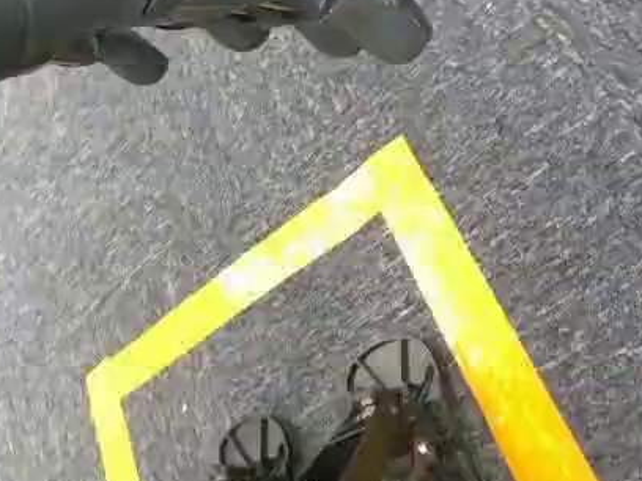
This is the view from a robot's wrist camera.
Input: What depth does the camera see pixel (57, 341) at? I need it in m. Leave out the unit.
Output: 0.818
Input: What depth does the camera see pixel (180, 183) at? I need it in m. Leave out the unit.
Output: 0.712
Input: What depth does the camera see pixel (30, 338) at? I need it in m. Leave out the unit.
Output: 0.850
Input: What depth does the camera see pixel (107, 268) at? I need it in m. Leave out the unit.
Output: 0.769
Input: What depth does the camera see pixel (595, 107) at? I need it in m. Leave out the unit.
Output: 0.490
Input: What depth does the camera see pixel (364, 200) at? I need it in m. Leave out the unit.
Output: 0.597
